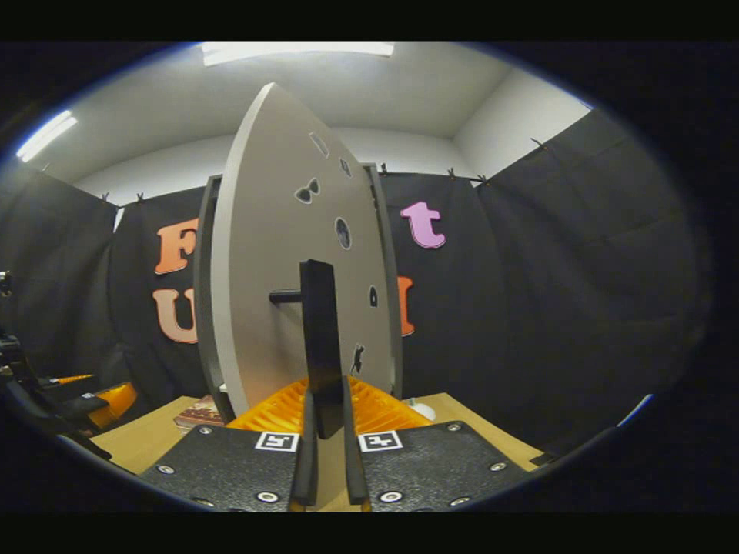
The photo places the surface at (414, 222) at a depth of 957 millimetres.
Between the surface at (395, 212) and the surface at (312, 360), the object deeper in the scene is the surface at (395, 212).
Along the camera's viewing axis, the surface at (192, 231) is 762 millimetres out.
Depth-wise, the surface at (362, 386) exceeds the surface at (376, 417) by 38 millimetres.
The camera sees the surface at (419, 244) at a depth of 947 millimetres.
